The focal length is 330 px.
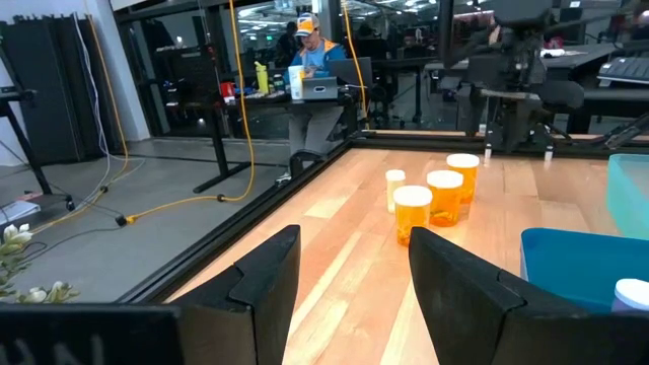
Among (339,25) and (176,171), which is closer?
(339,25)

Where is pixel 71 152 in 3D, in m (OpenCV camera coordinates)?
(-3.025, -0.391, 3.836)

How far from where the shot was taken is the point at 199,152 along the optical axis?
4100 mm

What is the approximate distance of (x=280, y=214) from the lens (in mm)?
516

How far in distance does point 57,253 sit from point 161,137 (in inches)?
115.93

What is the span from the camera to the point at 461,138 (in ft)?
2.48

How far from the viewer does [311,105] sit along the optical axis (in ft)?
7.38

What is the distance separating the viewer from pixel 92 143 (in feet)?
13.07

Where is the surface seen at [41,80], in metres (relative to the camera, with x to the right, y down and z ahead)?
(-3.152, -1.157, 3.574)

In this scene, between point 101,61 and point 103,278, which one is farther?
point 101,61

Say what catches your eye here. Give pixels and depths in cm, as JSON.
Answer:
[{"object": "person", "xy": [308, 62], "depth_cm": 245.1}]

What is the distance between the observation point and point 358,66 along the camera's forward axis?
2.39 metres

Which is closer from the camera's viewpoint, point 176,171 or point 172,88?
point 172,88

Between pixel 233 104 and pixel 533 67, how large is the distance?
2.22 meters

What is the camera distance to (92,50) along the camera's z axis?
380.9 centimetres

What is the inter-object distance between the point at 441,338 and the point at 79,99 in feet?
15.87

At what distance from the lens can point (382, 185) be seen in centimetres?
59.0

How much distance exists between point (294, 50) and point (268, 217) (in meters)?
2.48
